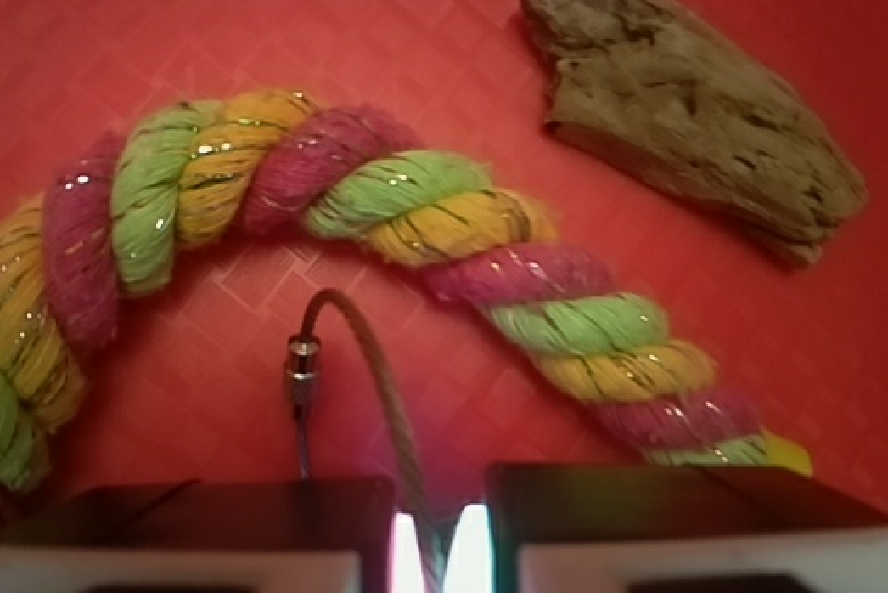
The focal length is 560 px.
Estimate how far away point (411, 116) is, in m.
0.086
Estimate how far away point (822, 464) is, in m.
0.097
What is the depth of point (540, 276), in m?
0.074
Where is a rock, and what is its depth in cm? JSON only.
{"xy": [657, 94], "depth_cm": 8.1}
